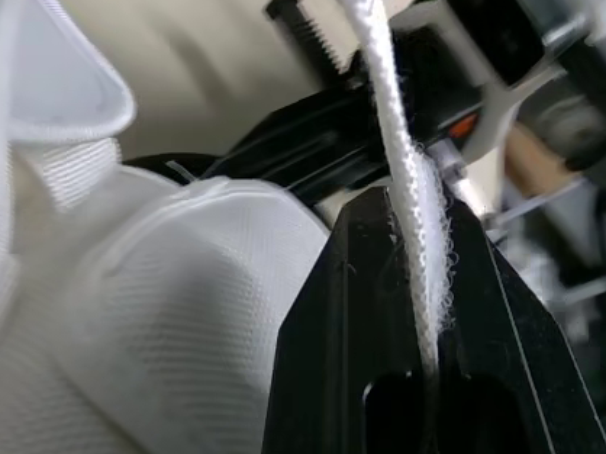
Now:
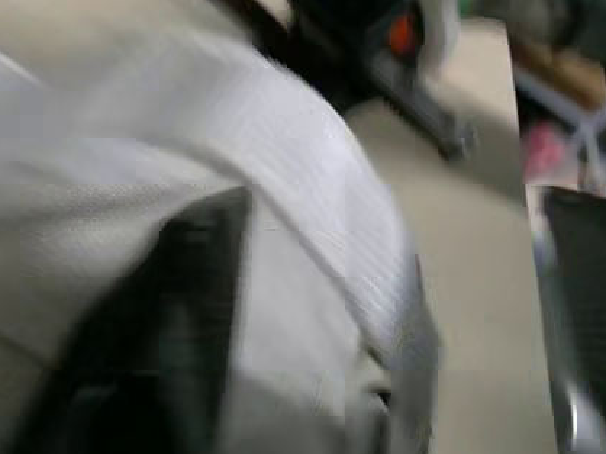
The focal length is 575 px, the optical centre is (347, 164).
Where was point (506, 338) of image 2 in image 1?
hidden
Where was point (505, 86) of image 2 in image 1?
[493, 186]
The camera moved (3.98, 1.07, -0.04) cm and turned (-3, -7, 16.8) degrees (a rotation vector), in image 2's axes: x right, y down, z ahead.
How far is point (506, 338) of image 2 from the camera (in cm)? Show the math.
Same point in image 1: hidden, so can't triangulate
Depth by eye ~ 22.8 cm
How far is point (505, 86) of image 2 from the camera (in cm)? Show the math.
Same point in image 1: (493, 186)
Lens distortion: small
With the camera's turn undone = (493, 186) rotated by (3, 7, -16.8) degrees = (565, 101)
Parallax in x = 565 - 505 = 60 px
Pixels from centre = 565 - 347 = 218 px
Depth = (focal length * move right - pixels from centre * move ahead) / parallax = (575 * 3.98 - 218 * (-0.04)) / 60 = (2288.5 - (-8.72)) / 60 = 2297.22 / 60 = 38.3 cm
